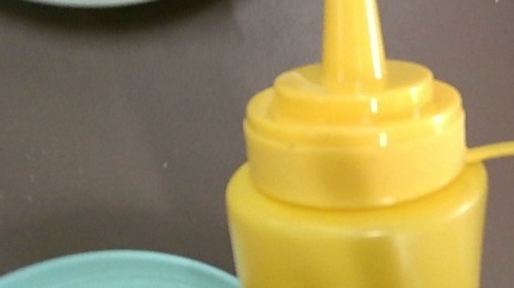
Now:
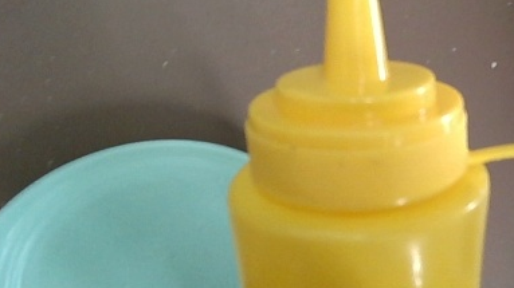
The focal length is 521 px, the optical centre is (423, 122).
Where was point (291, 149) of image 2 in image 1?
moved
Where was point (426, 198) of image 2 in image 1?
moved
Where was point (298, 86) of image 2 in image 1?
moved
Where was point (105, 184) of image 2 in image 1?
out of view
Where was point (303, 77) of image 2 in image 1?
moved
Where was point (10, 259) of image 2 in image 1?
out of view
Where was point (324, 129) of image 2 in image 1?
moved
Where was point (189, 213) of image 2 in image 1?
out of view
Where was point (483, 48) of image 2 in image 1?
out of view
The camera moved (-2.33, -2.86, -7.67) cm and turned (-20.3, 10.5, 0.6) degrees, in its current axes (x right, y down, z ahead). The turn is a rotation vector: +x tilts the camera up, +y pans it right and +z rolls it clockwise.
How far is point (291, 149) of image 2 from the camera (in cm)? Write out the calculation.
Match in image 1: it moved, so can't triangulate
Depth ≈ 7.0 cm
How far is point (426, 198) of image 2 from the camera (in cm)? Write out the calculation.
Match in image 1: it moved, so can't triangulate
Depth ≈ 7.4 cm
